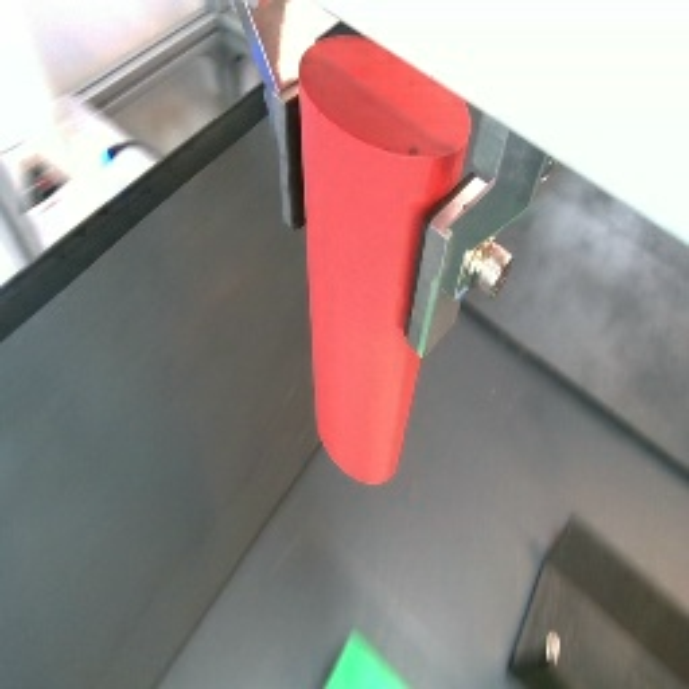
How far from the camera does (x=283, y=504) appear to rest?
381 mm

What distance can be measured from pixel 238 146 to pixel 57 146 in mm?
178

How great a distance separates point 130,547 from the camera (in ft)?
0.985

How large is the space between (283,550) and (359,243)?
28.8 cm

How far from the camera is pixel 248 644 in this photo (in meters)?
0.332

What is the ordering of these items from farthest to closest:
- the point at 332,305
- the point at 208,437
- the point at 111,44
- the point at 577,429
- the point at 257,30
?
the point at 111,44, the point at 577,429, the point at 208,437, the point at 332,305, the point at 257,30

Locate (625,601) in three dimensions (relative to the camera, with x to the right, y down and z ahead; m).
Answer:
(0.234, 0.154, 0.338)

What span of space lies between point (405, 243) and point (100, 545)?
27.5 centimetres

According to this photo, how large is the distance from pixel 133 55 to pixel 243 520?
67.3 centimetres

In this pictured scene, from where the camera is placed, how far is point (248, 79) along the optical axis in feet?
2.698

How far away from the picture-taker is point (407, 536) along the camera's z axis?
374 mm

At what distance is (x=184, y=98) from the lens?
773mm

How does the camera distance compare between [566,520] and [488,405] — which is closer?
[566,520]

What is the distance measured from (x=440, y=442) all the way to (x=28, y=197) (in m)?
0.412

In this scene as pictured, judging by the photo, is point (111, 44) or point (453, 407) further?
point (111, 44)

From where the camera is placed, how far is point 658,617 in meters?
0.329

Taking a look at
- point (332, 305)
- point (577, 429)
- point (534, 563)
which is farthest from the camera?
point (577, 429)

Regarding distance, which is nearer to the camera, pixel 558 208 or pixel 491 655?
pixel 491 655

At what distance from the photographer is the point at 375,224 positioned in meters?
0.121

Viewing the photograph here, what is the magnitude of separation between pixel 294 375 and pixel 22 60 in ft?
0.969

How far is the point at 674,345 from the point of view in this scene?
403mm

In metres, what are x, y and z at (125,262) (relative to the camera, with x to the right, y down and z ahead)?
(-0.147, -0.045, 0.292)

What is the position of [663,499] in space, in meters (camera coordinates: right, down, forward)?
(0.312, 0.109, 0.399)
